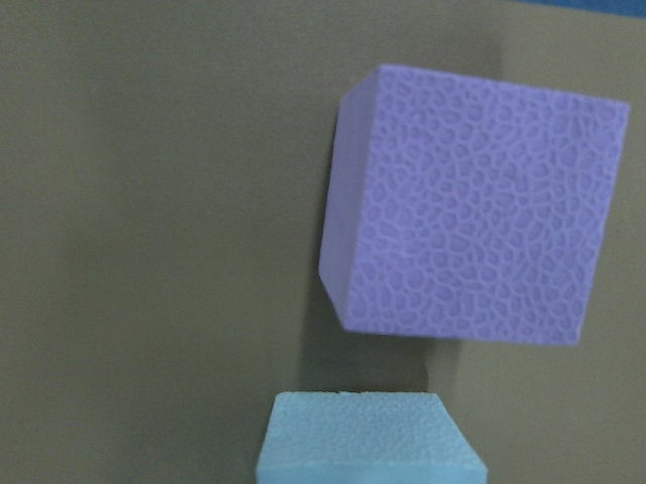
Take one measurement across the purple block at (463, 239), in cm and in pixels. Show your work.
Actual size ~ 5.9 cm
Endpoints: (448, 336), (489, 80)
Apparent size = sqrt((489 - 448)**2 + (336 - 80)**2) = 259 px
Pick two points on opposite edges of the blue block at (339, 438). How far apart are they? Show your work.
Actual size ~ 5.7 cm
Endpoints: (265, 438), (463, 438)
Apparent size = 463 - 265 = 198 px
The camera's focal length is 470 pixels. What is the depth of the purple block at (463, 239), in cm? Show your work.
Distance = focal length * actual size / apparent size = 470 * 5.9 / 259 = 10.7 cm
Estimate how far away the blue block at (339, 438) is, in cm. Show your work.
Distance = focal length * actual size / apparent size = 470 * 5.7 / 198 = 13.5 cm
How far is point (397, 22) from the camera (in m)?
0.156
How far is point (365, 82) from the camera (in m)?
0.114
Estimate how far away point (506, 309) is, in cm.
11.2
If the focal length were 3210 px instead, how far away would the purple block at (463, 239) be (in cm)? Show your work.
Distance = focal length * actual size / apparent size = 3210 * 5.9 / 259 = 73.1 cm
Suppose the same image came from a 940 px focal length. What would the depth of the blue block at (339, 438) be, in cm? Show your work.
Distance = focal length * actual size / apparent size = 940 * 5.7 / 198 = 27.1 cm
